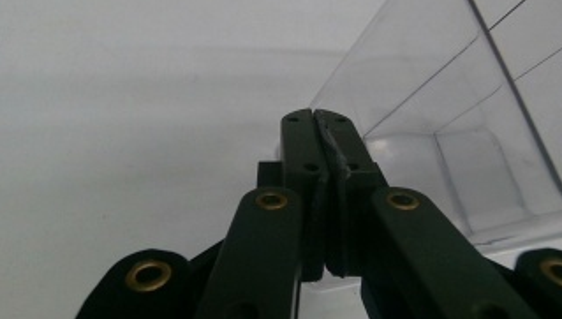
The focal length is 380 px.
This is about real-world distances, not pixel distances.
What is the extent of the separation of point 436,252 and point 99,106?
0.130 m

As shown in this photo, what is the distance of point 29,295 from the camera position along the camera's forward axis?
0.381 feet

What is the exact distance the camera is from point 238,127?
0.524 feet

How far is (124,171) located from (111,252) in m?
0.028

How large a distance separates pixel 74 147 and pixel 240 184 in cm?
6.1

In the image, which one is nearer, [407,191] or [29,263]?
[407,191]

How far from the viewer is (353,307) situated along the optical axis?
0.479ft

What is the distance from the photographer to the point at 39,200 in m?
0.126

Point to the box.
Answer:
(531, 94)

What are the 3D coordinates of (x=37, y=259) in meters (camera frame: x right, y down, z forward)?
(-0.075, 0.031, 0.120)

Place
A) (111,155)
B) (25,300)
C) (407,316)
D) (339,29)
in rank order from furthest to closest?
(339,29) > (111,155) > (25,300) > (407,316)

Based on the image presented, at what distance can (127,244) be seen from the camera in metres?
0.130

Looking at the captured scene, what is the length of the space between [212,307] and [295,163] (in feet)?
0.136

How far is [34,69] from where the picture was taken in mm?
142

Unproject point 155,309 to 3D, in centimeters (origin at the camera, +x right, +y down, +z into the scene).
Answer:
(-1.8, 2.1, 5.5)

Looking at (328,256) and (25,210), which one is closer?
(328,256)

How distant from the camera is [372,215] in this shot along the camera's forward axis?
75mm

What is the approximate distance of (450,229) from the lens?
0.067 m
